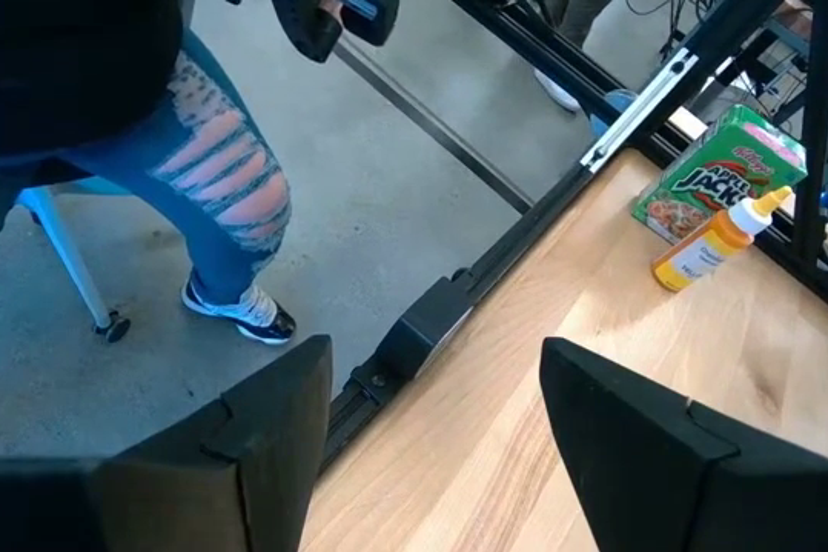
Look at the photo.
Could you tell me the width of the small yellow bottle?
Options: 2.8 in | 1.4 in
1.4 in
